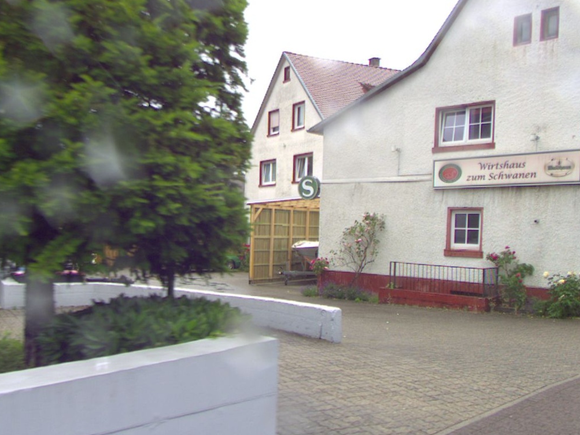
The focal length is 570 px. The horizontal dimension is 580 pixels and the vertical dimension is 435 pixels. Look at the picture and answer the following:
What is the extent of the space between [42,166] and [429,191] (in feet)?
51.6

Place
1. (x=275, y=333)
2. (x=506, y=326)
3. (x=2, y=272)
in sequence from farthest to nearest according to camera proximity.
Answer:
1. (x=506, y=326)
2. (x=275, y=333)
3. (x=2, y=272)

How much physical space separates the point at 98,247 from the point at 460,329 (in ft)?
31.0

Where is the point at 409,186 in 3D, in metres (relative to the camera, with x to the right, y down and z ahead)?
(3.37, -0.85, 17.88)

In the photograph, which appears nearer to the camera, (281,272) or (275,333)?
(275,333)

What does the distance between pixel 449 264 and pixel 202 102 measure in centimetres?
1449

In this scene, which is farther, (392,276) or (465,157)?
(392,276)

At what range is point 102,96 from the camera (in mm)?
2969

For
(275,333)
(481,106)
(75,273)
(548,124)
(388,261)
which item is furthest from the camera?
(388,261)

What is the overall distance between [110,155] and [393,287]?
14.9 m

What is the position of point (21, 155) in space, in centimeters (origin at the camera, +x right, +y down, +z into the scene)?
(-133, -30, 268)

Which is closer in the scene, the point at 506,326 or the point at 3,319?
the point at 3,319

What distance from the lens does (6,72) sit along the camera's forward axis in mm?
2574

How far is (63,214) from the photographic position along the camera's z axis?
109 inches

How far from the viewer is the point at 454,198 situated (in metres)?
17.1

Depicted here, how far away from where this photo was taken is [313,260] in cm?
2336

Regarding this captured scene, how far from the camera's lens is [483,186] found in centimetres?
1660

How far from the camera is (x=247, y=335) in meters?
8.17

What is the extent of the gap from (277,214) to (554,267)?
10849 mm

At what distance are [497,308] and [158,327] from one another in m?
10.1

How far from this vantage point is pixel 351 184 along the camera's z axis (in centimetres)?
1902

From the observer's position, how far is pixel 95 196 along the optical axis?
2768mm

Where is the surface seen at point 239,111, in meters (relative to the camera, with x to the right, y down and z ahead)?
(-0.37, -0.72, 4.12)
